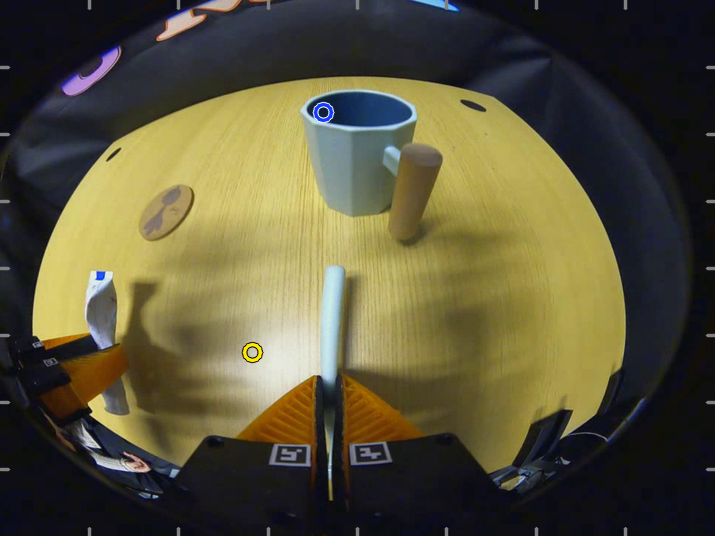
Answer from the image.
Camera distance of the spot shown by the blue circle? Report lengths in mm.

153 millimeters

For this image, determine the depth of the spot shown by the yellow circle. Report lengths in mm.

159 millimeters

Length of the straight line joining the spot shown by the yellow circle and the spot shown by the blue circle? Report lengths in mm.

224 millimeters

